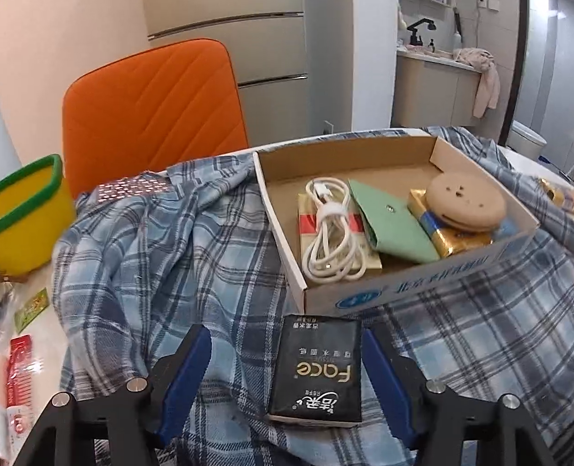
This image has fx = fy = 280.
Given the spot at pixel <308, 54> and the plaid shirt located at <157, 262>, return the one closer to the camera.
The plaid shirt located at <157, 262>.
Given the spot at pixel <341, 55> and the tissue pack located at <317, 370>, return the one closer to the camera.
The tissue pack located at <317, 370>.
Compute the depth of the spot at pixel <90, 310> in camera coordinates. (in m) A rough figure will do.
Roughly 0.12m.
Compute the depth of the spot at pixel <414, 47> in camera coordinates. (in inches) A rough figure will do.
Roughly 51in.
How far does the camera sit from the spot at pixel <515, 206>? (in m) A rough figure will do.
Roughly 0.21m.
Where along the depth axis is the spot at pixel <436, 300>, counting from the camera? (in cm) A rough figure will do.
Roughly 19cm.
